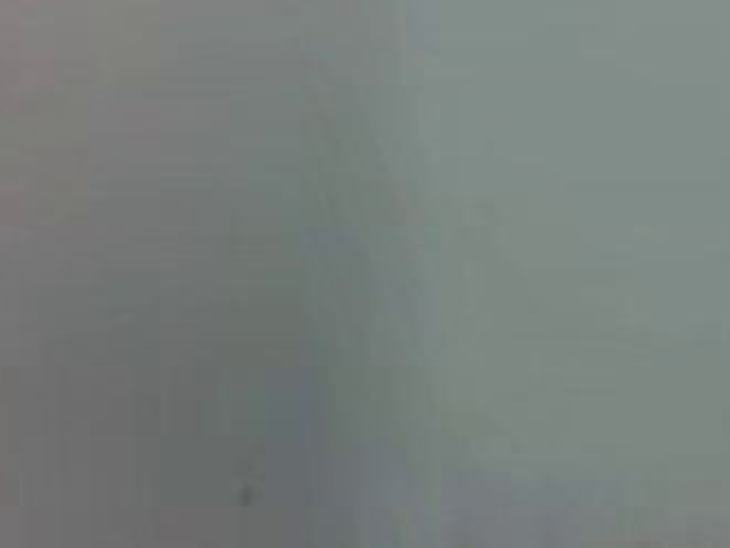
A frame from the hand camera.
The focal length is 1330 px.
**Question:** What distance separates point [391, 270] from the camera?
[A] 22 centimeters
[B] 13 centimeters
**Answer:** [A]

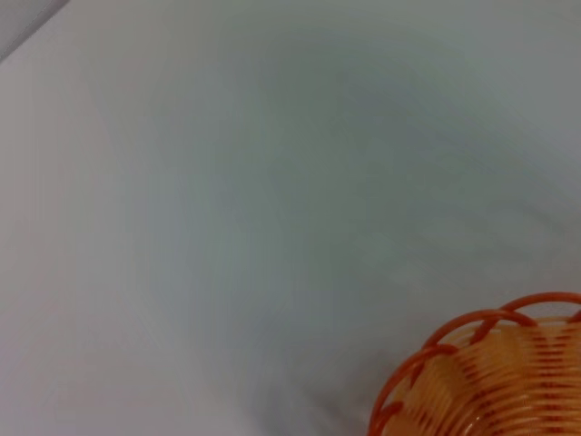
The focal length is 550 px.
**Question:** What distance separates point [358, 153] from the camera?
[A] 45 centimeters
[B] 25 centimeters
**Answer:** [B]

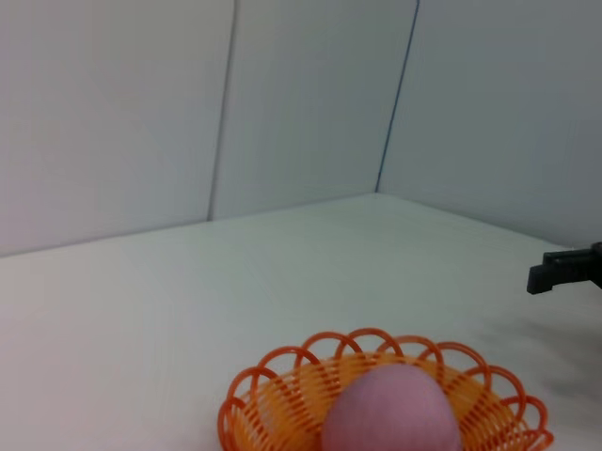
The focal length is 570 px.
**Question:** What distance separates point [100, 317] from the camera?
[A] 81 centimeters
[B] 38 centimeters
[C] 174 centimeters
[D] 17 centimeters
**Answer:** [B]

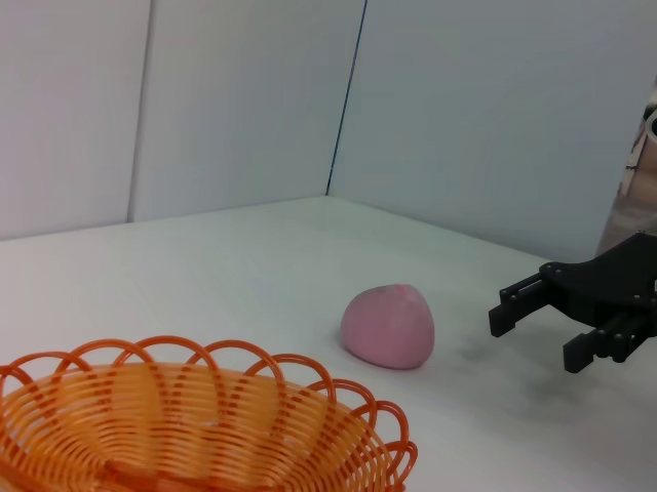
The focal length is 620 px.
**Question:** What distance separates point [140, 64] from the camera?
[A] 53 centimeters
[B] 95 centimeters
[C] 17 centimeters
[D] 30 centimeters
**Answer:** [A]

